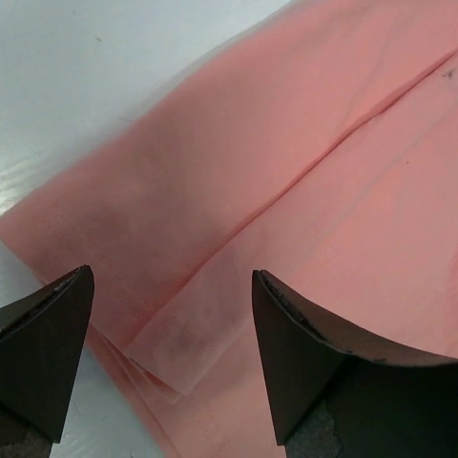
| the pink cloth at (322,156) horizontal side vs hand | Right |
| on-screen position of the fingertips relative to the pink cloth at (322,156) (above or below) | Below |
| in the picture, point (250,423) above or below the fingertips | Below |
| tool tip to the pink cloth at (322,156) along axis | 7.5 centimeters |
